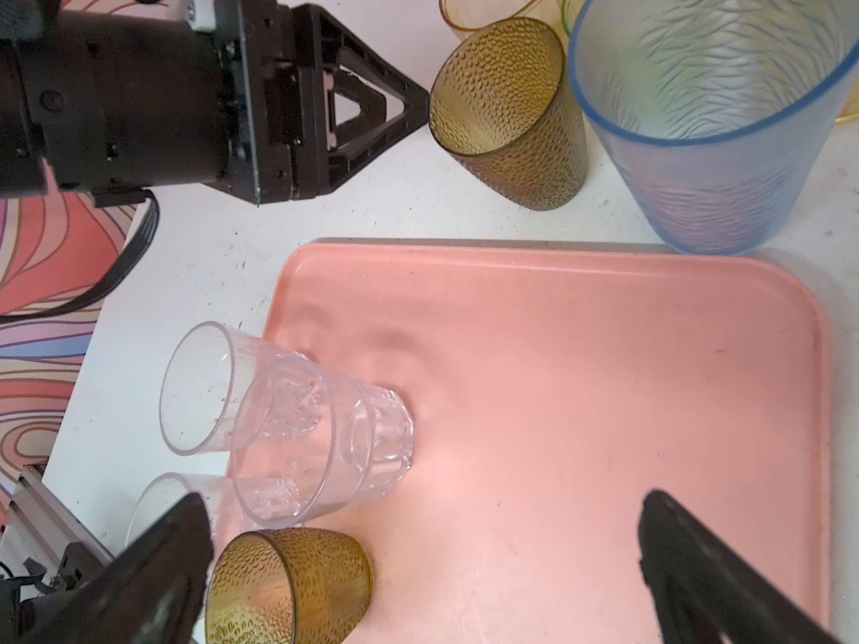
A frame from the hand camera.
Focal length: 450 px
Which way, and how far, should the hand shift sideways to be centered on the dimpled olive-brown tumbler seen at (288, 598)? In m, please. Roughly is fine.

Estimate: 0.07 metres to the left.

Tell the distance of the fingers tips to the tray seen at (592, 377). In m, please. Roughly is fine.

roughly 0.19 metres

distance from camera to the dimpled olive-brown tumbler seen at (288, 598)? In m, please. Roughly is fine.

I'd estimate 0.24 metres.

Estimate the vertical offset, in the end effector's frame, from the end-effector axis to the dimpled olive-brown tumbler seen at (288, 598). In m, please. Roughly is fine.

I'd say 0.17 metres down.

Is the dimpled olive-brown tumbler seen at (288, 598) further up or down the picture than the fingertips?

In the picture, the dimpled olive-brown tumbler seen at (288, 598) appears further down.

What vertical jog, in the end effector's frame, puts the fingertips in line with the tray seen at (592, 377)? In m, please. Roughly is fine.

It's 0.08 metres down in the gripper's frame.

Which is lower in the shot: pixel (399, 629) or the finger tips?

Pixel (399, 629) is lower in the shot.

